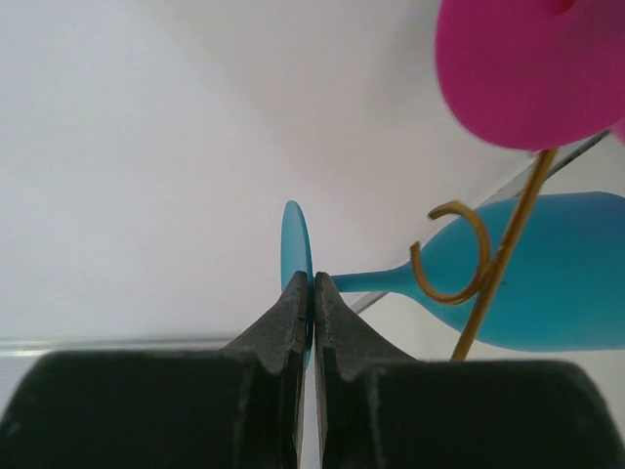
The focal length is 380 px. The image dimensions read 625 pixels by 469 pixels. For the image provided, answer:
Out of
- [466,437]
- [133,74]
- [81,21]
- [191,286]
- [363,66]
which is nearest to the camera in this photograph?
[466,437]

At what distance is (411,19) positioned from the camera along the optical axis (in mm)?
291

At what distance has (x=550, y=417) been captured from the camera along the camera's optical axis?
31mm

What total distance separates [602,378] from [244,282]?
51.6 cm

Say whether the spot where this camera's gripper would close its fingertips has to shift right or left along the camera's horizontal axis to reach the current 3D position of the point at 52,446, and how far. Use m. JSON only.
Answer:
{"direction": "left", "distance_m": 0.019}

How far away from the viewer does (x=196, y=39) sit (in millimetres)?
281

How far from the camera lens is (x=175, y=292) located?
67.6cm

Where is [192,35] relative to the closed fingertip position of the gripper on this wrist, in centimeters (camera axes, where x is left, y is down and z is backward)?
(8.8, -16.3, -12.9)

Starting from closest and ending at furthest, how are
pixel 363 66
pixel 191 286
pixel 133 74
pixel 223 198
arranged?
pixel 133 74 → pixel 363 66 → pixel 223 198 → pixel 191 286

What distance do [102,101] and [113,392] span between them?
347 mm

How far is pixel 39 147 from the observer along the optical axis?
345 mm

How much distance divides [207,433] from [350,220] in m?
0.514

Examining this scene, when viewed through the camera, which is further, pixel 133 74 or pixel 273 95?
pixel 273 95

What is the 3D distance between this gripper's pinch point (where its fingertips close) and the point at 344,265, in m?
0.528

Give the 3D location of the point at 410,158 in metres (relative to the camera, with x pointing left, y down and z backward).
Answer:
(-0.109, -0.087, -0.438)

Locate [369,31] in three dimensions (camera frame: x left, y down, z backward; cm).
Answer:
(-4.2, -15.8, -29.5)

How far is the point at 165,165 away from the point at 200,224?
12.0 centimetres

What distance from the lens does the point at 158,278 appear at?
2.029 ft

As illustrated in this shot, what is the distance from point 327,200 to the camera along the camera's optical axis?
490 millimetres

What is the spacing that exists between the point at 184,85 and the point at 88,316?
1.913 ft

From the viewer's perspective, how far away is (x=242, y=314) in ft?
2.724

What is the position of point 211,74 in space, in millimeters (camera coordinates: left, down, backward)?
(85, -130, -309)

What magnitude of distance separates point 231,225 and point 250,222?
0.025 meters

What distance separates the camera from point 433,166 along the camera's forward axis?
0.457 m

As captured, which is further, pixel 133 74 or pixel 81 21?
pixel 133 74

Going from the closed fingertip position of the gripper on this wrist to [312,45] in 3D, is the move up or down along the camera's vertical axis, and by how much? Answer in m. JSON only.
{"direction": "up", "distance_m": 0.165}

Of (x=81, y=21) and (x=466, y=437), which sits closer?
(x=466, y=437)
